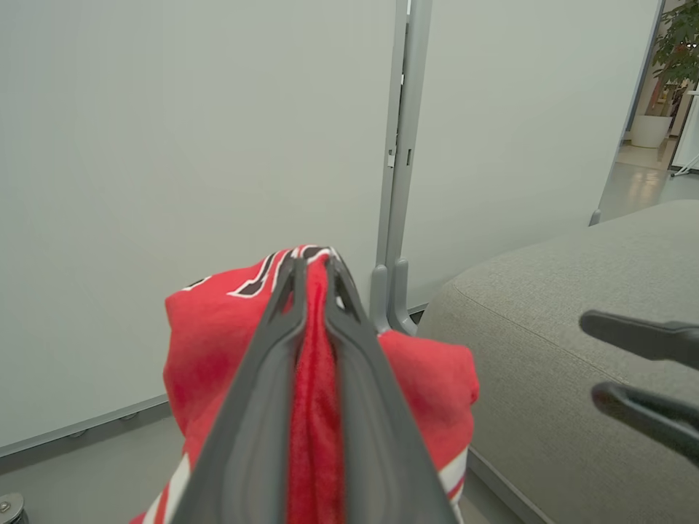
Looking at this photo, what's the depth of pixel 397,254?
Answer:
approx. 33.9 in
Work out whether pixel 507,54 or the seat at 566,327 is the more distant one.
Answer:
pixel 507,54
What's the spatial distance between the seat at 566,327 and pixel 507,54?
Answer:
approx. 25.1 in
